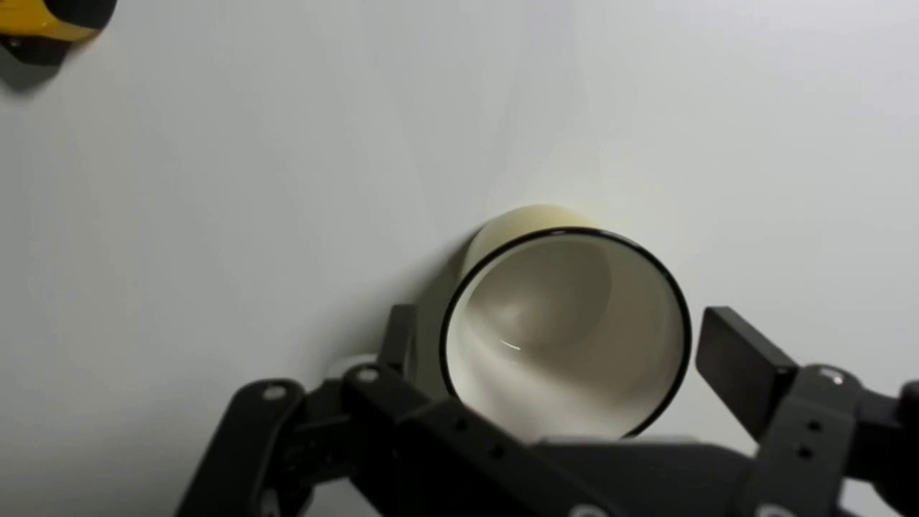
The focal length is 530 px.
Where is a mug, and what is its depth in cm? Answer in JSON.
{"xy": [566, 332], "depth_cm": 28.2}
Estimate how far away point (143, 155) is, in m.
0.267
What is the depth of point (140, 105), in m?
0.260
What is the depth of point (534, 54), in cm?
24.9
